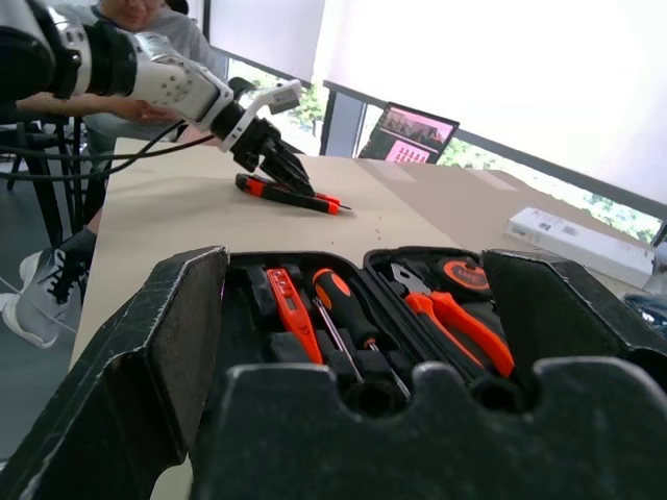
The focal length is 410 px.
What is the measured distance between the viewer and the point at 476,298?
0.341 m

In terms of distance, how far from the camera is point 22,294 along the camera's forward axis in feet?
2.741

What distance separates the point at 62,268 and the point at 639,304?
99.8cm

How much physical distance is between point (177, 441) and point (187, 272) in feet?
0.092

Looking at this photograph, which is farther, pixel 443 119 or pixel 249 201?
pixel 443 119

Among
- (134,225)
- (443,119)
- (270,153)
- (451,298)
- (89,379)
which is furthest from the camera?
(443,119)

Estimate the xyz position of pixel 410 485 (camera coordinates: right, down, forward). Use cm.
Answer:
(0.8, 2.3, 4.0)

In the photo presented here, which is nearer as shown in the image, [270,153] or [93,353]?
[93,353]

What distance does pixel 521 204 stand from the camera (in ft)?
2.345

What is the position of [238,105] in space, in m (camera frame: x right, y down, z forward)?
(-0.101, -0.159, 0.455)

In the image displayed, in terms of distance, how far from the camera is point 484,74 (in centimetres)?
100.4

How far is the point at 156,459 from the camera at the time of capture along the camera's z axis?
0.064 meters

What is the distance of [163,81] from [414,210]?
13.97 inches

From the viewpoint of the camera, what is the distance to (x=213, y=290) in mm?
91

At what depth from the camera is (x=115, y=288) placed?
303 millimetres

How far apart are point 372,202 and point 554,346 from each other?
20.16 inches

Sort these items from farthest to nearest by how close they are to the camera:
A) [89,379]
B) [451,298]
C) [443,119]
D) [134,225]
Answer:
[443,119] → [134,225] → [451,298] → [89,379]

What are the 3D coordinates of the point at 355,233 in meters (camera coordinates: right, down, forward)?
(0.031, -0.016, 0.469)

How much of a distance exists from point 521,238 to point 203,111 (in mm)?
431

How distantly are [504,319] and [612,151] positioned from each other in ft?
2.856

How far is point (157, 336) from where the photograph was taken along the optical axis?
2.37 inches

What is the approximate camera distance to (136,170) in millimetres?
502

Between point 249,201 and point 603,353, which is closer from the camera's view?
point 603,353
